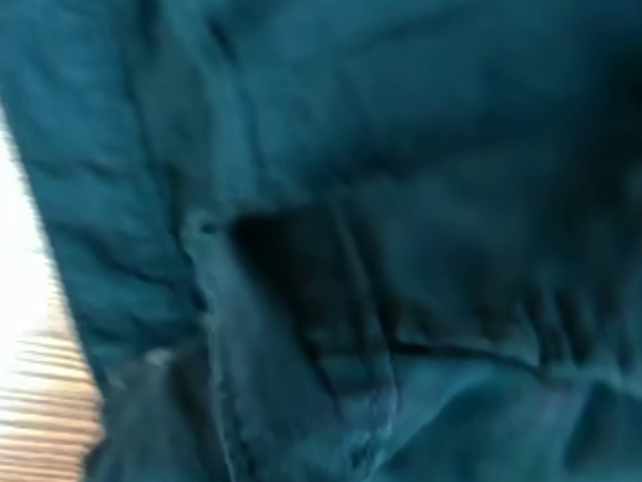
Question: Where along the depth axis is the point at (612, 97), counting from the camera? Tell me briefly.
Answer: Looks like 236 millimeters.

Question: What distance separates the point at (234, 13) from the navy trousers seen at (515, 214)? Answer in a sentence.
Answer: They're about 117 millimeters apart.

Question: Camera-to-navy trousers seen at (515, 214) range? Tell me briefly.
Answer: 237 millimeters from the camera.

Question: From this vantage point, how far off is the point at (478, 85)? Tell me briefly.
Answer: Looks like 233 millimeters.

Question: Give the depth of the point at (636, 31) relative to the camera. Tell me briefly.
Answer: Somewhere near 228 millimeters.

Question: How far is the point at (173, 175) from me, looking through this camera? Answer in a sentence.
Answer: The camera is 238 millimeters from the point at (173, 175).

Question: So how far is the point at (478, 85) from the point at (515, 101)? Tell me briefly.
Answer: Somewhere around 15 millimeters.

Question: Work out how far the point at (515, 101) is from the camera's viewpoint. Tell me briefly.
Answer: Approximately 235 millimeters.

